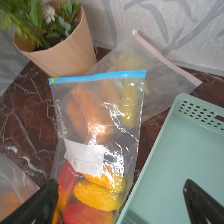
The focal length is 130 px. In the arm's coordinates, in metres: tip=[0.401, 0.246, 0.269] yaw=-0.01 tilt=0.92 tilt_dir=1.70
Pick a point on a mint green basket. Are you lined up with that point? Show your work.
Mint green basket: at (206, 155)
Going straight down, the gripper lands at: (136, 179)
Offset right in the picture ~ 0.170 m
Offset up in the picture ~ 0.051 m
Picture right, in the arm's axes = (cos(yaw), sin(yaw)) = (cos(-0.01), sin(-0.01)) = (1.000, -0.010)
Picture up, in the arm's axes = (-sin(yaw), cos(yaw)) = (0.010, 1.000)
Move = offset right * picture right + offset up * picture up = 0.170 * (1.000, -0.010) + 0.051 * (0.010, 1.000) = (0.171, 0.049) m
Target = tip + move = (0.401, 0.246) + (0.171, 0.049) = (0.572, 0.295) m
Length of the move = sqrt(0.171**2 + 0.049**2) = 0.178 m
Lined up (within 0.02 m)? 0.178 >= 0.02, so no
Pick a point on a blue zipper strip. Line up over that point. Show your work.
Blue zipper strip: at (97, 76)
Going straight down, the gripper lands at: (136, 179)
Offset right in the picture ~ -0.066 m
Offset up in the picture ~ 0.179 m
Picture right, in the arm's axes = (cos(yaw), sin(yaw)) = (cos(-0.01), sin(-0.01)) = (1.000, -0.010)
Picture up, in the arm's axes = (-sin(yaw), cos(yaw)) = (0.010, 1.000)
Move = offset right * picture right + offset up * picture up = -0.066 * (1.000, -0.010) + 0.179 * (0.010, 1.000) = (-0.064, 0.180) m
Target = tip + move = (0.401, 0.246) + (-0.064, 0.180) = (0.337, 0.426) m
Length of the move = sqrt((-0.064)**2 + 0.180**2) = 0.191 m
Lined up before the move (within 0.02 m)? 0.191 >= 0.02, so no
